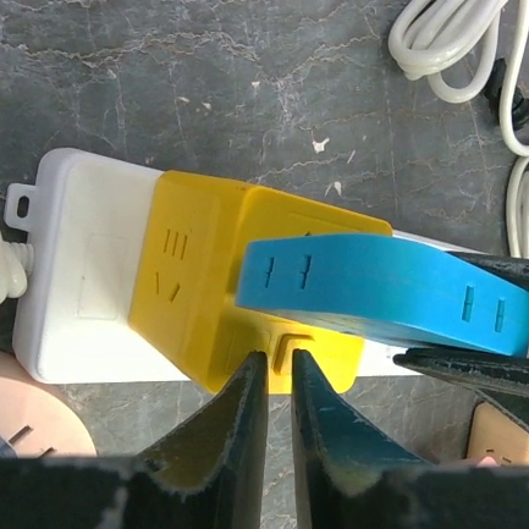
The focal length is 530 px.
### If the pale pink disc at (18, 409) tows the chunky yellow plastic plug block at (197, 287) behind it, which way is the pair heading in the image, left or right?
Left.

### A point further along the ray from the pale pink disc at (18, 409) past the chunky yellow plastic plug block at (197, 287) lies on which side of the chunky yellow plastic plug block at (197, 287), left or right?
Right.

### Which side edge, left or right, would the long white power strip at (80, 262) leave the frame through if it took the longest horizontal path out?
Right.

